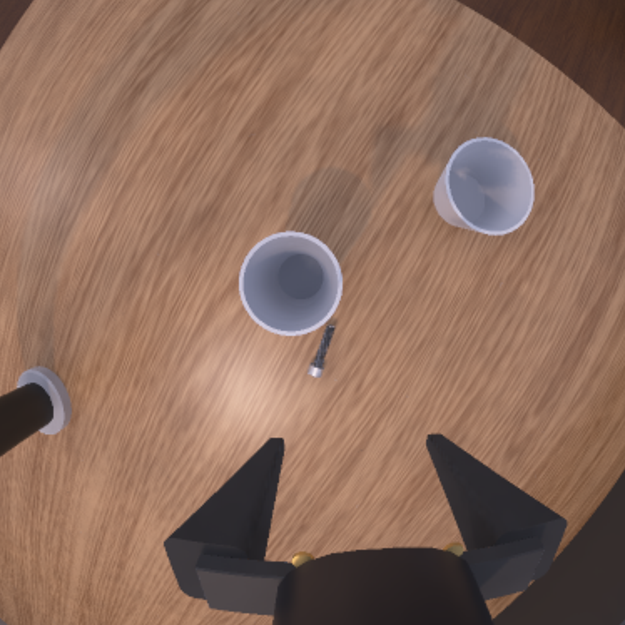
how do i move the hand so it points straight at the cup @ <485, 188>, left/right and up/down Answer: 149 millimeters right / 152 millimeters up
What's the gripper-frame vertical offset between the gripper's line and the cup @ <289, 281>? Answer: 53 millimeters up
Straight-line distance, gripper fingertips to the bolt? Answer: 212 millimeters
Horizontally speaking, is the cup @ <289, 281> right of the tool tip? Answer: no
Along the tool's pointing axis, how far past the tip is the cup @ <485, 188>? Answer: 217 millimeters
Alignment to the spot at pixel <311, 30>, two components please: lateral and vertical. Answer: 33 millimeters left / 335 millimeters up
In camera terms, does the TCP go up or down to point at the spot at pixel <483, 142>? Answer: up
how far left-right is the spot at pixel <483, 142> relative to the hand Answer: 121 millimeters right
